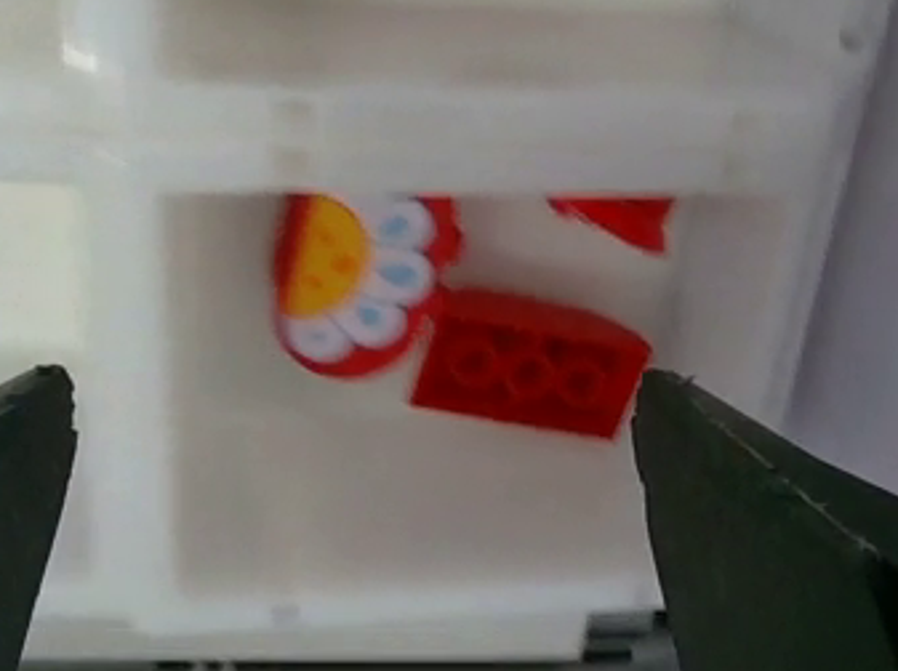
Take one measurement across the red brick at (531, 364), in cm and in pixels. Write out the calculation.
Real span ≈ 3.6 cm
Endpoints: (521, 424), (544, 298)
Apparent span = sqrt((544 - 521)^2 + (424 - 298)^2) = 128 px
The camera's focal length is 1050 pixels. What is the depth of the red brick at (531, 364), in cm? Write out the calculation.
Distance from the camera = focal length * real span / apparent span = 1050 * 3.6 / 128 = 29.5 cm
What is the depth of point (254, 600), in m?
0.242
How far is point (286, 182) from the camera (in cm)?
19.8
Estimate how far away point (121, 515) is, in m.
0.228
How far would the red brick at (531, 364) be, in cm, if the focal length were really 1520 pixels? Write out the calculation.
Distance from the camera = focal length * real span / apparent span = 1520 * 3.6 / 128 = 42.8 cm
